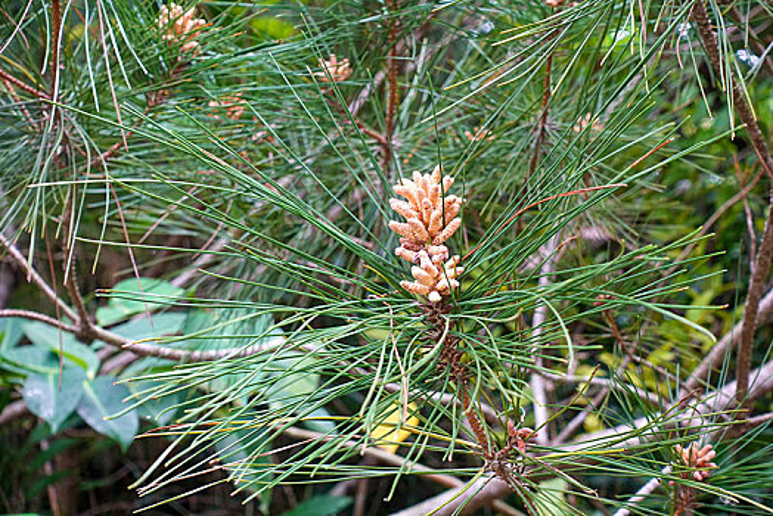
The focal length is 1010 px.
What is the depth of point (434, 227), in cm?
38.9
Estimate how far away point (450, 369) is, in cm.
38.6
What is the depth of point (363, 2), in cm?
53.0
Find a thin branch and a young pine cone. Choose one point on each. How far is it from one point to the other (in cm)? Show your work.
Thin branch: pixel (539, 358), depth: about 58.1 cm
Young pine cone: pixel (428, 233), depth: about 38.9 cm
Offset across the image: about 9.8 cm
Depth offset = 58.1 - 38.9 = 19.2 cm
Straight-line distance = sqrt(offset across the image^2 + depth offset^2) = sqrt(9.8^2 + 19.2^2) = 21.6 cm
